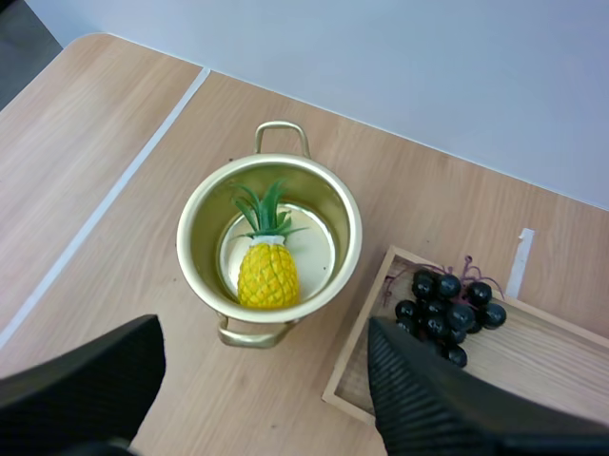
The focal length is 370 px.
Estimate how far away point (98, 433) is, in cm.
8.2
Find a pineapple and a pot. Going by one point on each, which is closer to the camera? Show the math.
Pineapple: pixel (267, 285), depth ~ 32.5 cm
Pot: pixel (324, 249), depth ~ 39.3 cm
Compare the depths: 32.5 < 39.3
Answer: pineapple
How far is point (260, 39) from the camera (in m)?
0.422
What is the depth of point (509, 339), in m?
0.344
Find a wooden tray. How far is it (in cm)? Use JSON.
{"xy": [540, 356], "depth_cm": 33.7}
